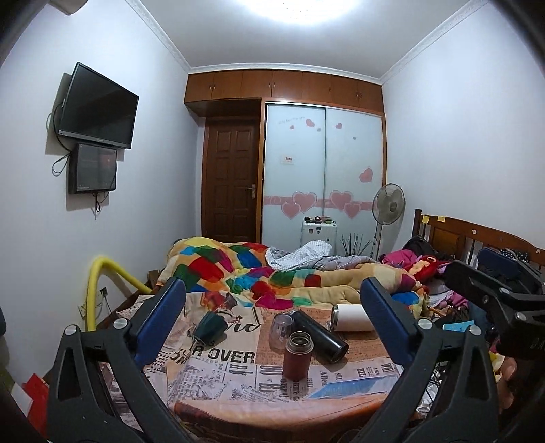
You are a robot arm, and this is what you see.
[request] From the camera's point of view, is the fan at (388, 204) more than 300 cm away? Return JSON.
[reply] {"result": false}
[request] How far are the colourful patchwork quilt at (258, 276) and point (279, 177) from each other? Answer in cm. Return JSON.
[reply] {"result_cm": 155.2}
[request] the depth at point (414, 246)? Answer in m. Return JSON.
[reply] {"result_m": 1.408}
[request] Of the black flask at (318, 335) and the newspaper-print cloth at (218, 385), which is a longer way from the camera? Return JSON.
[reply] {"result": "black flask"}
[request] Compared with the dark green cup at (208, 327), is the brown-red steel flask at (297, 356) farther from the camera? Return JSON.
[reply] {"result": false}
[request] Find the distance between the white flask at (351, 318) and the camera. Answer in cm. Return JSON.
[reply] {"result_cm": 51.7}
